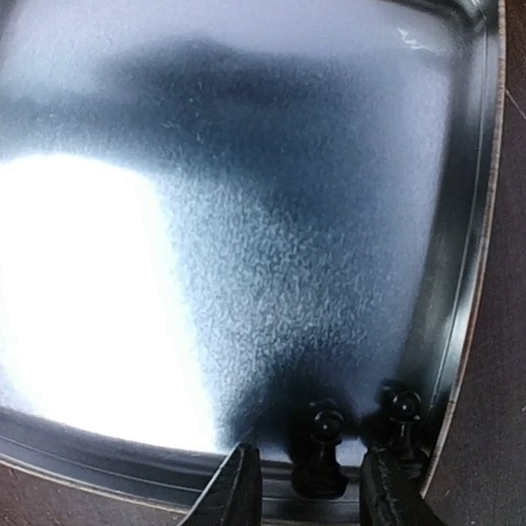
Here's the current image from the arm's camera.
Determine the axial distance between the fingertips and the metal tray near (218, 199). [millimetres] 28 mm
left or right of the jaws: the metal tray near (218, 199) Left
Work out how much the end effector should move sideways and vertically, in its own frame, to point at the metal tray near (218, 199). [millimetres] 23 mm to the left, then 63 mm up
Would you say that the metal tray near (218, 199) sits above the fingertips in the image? Yes
